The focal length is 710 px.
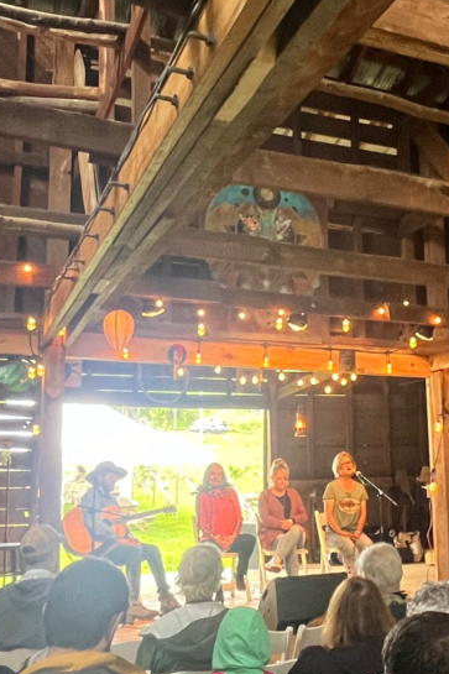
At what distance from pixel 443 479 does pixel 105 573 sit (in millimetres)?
7682

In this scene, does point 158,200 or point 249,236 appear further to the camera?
point 249,236

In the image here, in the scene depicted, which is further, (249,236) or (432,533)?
(432,533)

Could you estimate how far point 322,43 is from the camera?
77.9 inches

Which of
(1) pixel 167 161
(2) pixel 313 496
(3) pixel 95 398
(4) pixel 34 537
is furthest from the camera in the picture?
(2) pixel 313 496

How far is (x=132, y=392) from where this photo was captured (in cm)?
1008

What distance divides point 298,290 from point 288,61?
5.93 m

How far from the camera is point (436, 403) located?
9276 millimetres

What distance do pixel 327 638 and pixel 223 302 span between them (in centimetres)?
507

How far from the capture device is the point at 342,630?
2679mm

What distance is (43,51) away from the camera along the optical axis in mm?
8229

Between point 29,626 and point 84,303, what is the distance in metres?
2.96

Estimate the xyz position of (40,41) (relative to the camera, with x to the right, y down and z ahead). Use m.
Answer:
(-2.05, -3.32, 8.29)

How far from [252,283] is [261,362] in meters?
1.20

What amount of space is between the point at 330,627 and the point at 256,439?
879 cm

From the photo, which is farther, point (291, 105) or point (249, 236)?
point (249, 236)

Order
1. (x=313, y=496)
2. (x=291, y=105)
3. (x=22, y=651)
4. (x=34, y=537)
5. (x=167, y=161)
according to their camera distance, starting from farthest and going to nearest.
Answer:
(x=313, y=496) > (x=34, y=537) > (x=22, y=651) > (x=167, y=161) > (x=291, y=105)

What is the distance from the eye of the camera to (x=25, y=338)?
8.15m

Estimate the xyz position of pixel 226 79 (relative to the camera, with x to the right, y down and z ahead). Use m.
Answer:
(0.01, -0.79, 2.22)

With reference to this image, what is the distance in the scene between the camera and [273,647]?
12.8ft

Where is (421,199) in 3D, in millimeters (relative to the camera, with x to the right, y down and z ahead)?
(1304, -900, 4607)

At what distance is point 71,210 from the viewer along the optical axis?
8488 millimetres

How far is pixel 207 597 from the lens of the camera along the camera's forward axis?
138 inches
